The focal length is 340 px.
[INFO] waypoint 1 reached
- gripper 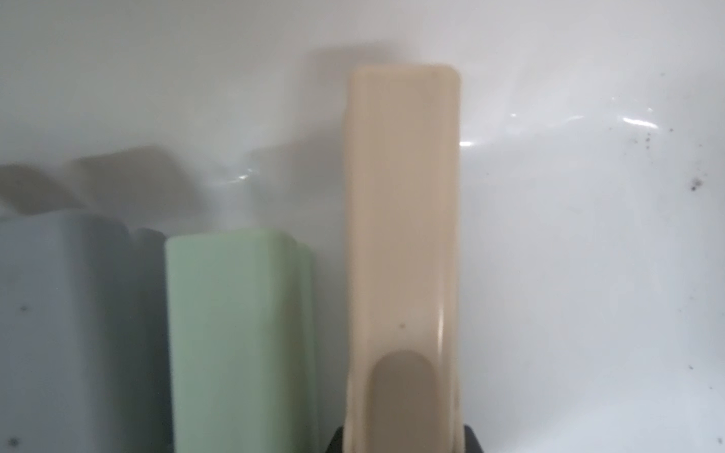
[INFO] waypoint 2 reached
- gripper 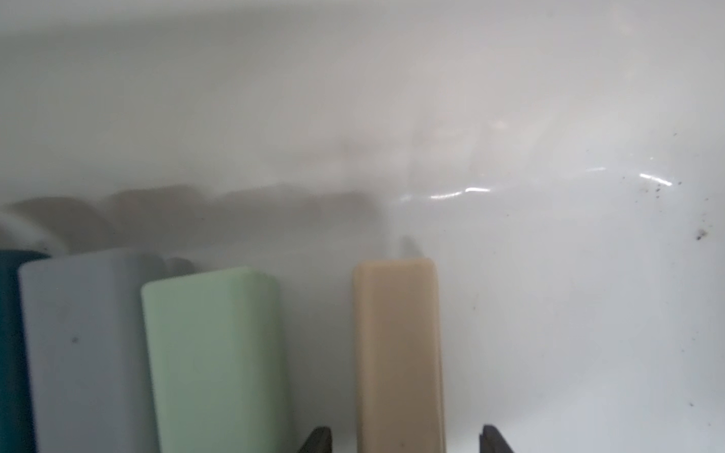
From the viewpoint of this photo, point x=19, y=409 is 3 in away.
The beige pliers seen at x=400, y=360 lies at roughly 3 in from the camera.
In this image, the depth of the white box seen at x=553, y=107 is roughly 4 in.
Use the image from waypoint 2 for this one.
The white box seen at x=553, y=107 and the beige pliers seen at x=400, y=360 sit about 4 in from each other.
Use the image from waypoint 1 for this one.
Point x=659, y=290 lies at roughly 4 in from the camera.
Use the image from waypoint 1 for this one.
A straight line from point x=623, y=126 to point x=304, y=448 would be 5 in long.
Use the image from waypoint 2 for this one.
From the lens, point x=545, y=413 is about 4 in away.
